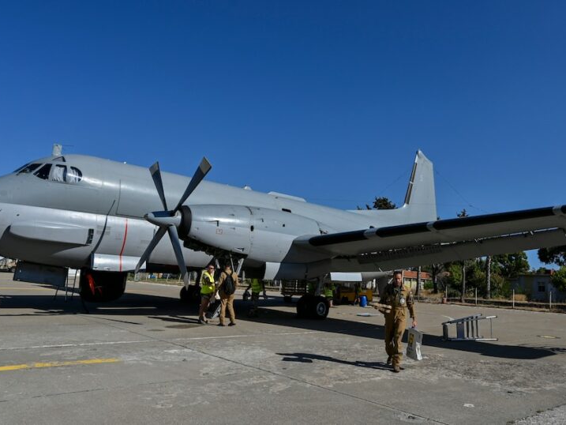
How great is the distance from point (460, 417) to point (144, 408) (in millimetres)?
3336

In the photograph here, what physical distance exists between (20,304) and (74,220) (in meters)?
5.58

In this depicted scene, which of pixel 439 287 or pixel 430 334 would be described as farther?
pixel 439 287

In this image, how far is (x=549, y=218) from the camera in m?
9.55

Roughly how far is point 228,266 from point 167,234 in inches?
121

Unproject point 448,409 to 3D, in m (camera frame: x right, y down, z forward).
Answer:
(1.89, 2.25, 4.97)

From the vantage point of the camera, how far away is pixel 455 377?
6.65m

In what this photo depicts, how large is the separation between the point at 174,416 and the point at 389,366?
4.02 meters

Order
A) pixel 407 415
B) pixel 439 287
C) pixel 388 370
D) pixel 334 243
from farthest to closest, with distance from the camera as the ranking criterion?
pixel 439 287, pixel 334 243, pixel 388 370, pixel 407 415

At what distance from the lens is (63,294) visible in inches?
947

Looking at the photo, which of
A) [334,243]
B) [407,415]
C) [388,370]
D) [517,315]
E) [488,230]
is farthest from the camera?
[517,315]

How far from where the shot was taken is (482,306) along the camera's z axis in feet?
93.4

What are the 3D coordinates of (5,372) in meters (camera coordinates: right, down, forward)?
(-3.59, 2.09, 6.28)

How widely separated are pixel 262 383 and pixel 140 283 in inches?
1745

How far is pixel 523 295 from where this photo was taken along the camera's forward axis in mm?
43533

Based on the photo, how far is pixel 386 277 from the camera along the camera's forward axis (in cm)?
2006

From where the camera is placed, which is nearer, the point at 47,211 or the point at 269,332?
the point at 269,332

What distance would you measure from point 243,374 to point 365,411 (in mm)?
2171

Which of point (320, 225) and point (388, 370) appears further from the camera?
point (320, 225)

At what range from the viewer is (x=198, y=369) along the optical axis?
6713mm

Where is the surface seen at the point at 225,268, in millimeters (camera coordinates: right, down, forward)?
(-1497, 1478, 12151)

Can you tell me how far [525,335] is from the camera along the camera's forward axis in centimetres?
1252

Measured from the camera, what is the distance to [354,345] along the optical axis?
31.0 feet
